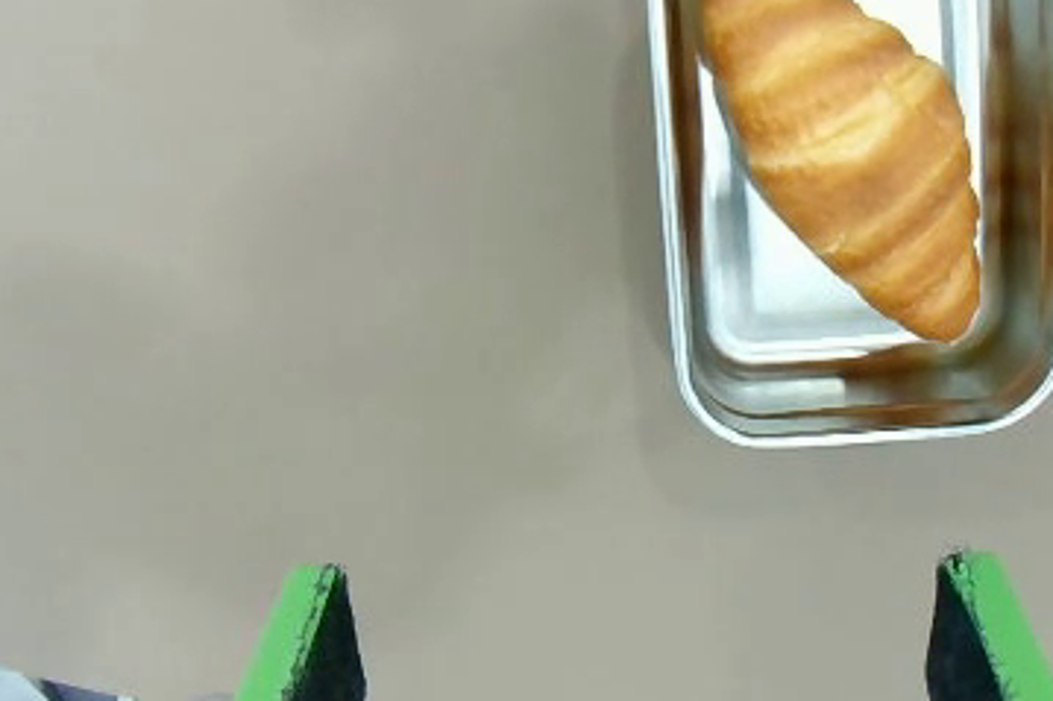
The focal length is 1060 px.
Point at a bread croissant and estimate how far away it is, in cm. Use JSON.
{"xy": [849, 124], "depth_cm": 30.8}
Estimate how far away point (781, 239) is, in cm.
36.7
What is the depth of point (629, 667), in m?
0.42
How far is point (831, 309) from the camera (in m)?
0.37
